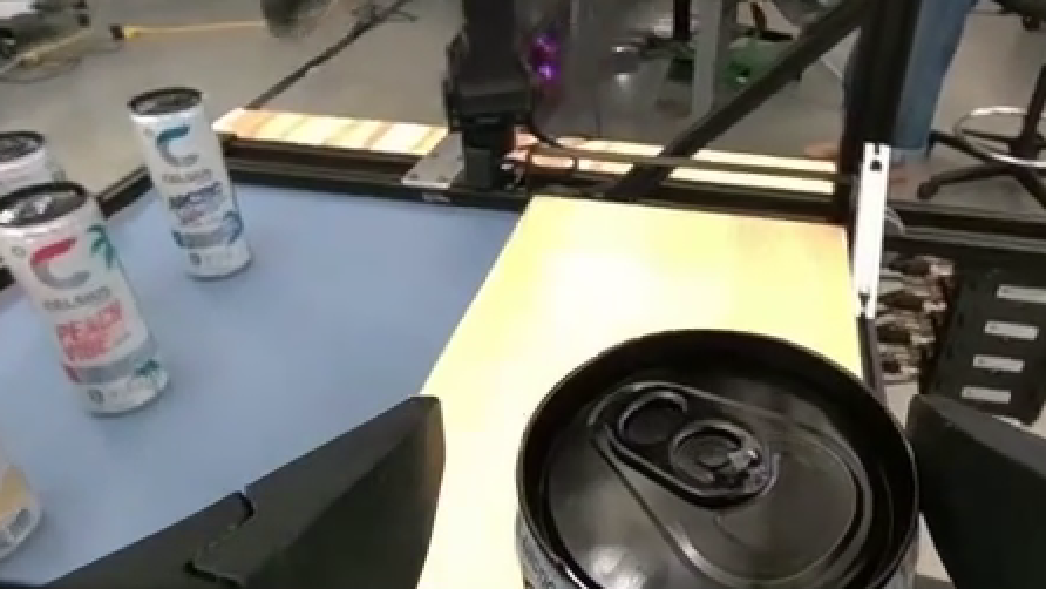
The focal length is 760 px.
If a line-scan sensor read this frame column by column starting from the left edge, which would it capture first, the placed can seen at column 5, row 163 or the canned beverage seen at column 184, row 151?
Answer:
the placed can
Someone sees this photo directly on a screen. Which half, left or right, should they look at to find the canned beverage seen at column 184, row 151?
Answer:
left
